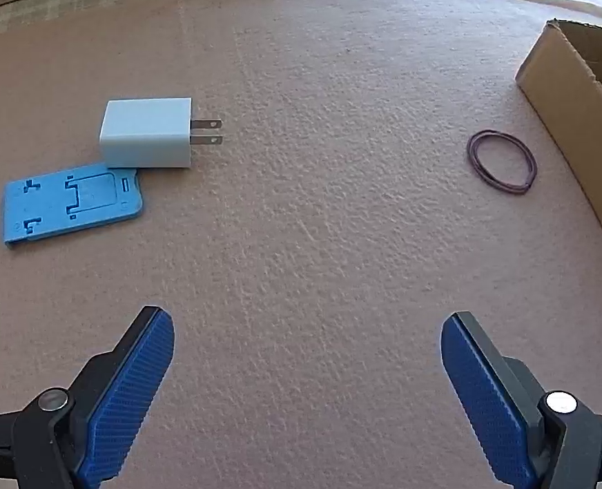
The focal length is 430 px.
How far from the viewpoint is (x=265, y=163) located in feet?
0.729

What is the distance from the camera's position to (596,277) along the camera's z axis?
0.222 metres

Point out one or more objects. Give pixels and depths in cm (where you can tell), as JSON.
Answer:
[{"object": "white charger plug", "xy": [148, 132], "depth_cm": 19.0}, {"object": "dark rubber band", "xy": [502, 162]}, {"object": "flat blue phone stand", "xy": [71, 204], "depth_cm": 18.9}, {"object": "pink mat", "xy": [319, 252], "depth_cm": 20.5}]

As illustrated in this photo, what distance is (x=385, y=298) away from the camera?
199 mm

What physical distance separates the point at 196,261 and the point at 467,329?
13.0 centimetres

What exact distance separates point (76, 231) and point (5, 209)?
42 millimetres

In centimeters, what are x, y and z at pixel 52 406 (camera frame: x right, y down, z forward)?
(-5.0, 3.4, 7.1)

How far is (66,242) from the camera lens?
187 millimetres

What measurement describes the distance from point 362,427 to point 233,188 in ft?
0.430

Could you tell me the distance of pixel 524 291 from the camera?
8.30 inches

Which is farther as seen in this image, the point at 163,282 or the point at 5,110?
the point at 5,110

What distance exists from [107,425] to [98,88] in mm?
222

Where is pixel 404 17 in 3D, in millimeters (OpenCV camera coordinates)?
(86, -184, 305)

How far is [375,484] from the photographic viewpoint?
161 mm

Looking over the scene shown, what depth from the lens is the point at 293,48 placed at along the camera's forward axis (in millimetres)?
267

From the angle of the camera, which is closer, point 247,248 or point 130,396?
point 130,396

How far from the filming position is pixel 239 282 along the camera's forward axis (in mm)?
192

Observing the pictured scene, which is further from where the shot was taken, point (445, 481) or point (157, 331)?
point (445, 481)
